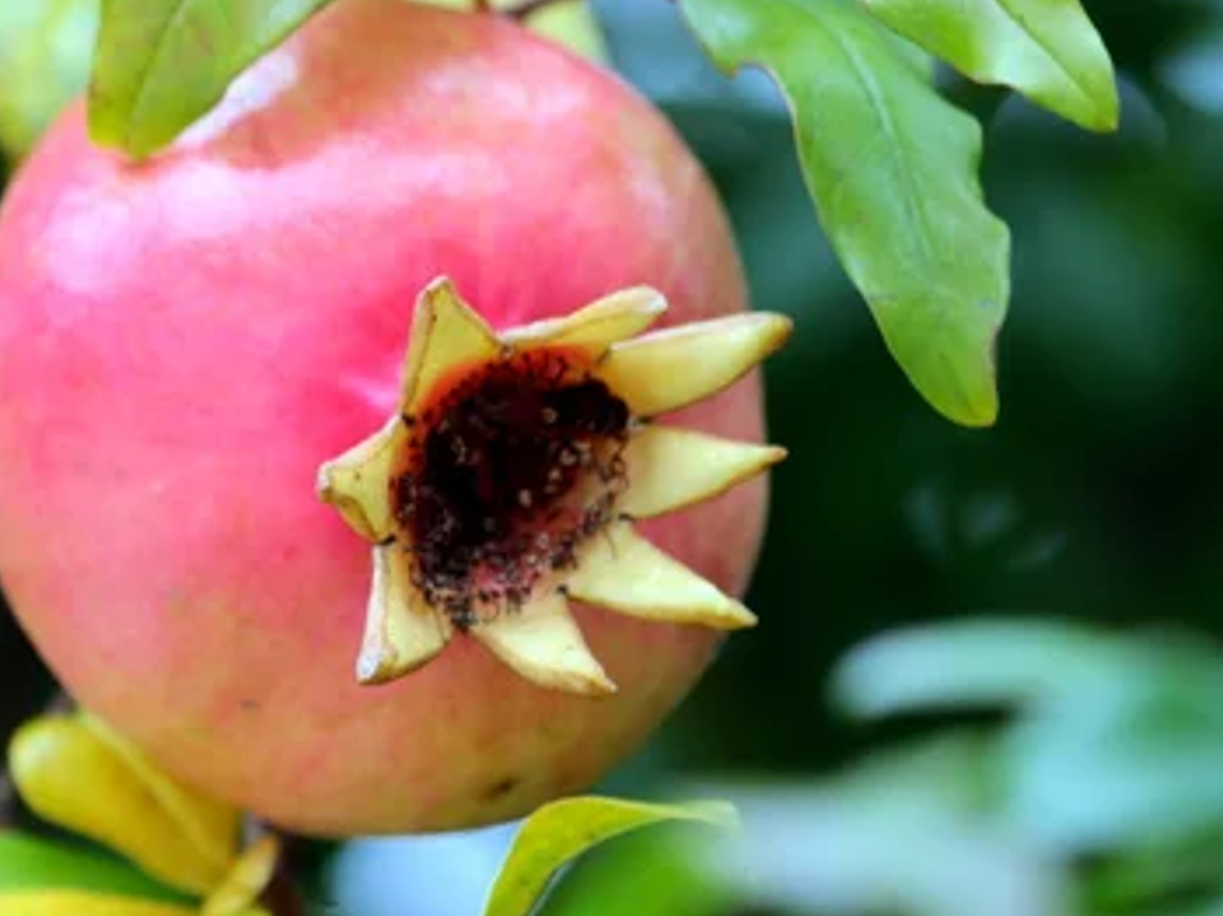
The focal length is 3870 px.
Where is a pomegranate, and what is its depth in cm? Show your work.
Location: (375, 428)
Opposite edges: (242, 805), (508, 22)
Span in pixels = sqrt((508 - 242)**2 + (805 - 22)**2) = 827 px
True span ~ 7.8 cm
Distance from the camera = focal length * true span / span in pixels = 3870 * 7.8 / 827 = 36.5 cm
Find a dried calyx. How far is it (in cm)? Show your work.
Location: (543, 480)
Opposite edges: (358, 666), (777, 316)
Span in pixels = sqrt((777 - 358)**2 + (666 - 316)**2) = 546 px
True span ~ 5.1 cm
Distance from the camera = focal length * true span / span in pixels = 3870 * 5.1 / 546 = 36.1 cm
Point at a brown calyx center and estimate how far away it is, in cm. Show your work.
Location: (508, 480)
Opposite edges: (435, 606), (581, 358)
Span in pixels = sqrt((581 - 435)**2 + (606 - 358)**2) = 288 px
True span ~ 2.7 cm
Distance from the camera = focal length * true span / span in pixels = 3870 * 2.7 / 288 = 36.3 cm
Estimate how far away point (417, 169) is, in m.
0.36
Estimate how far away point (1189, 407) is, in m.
0.63
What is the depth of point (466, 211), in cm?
36.2
